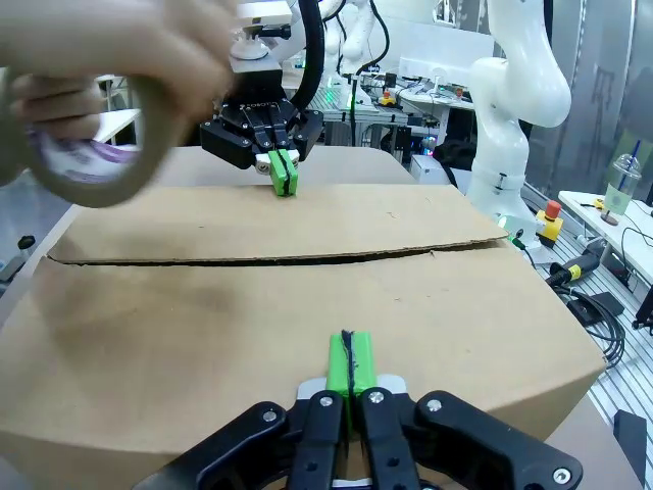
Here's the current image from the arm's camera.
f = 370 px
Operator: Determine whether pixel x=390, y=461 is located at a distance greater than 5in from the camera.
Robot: No.
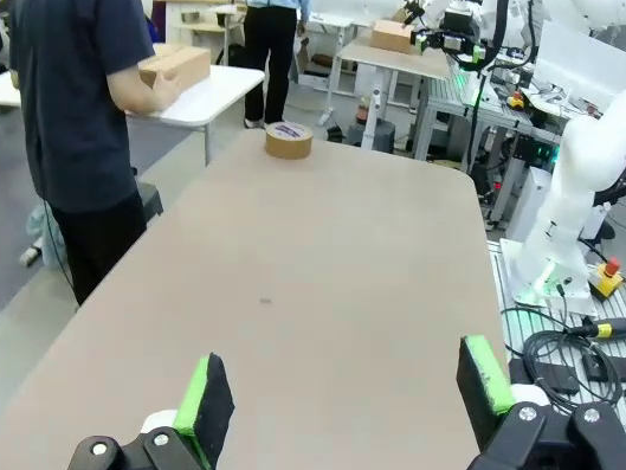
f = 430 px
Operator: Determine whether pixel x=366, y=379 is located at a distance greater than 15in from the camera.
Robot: Yes.
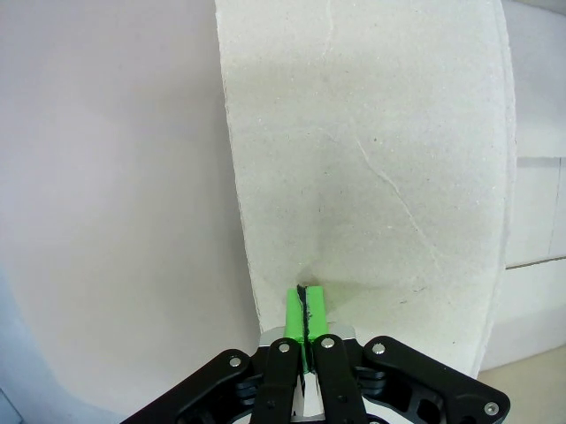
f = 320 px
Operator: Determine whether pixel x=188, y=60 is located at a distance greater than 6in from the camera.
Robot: Yes.
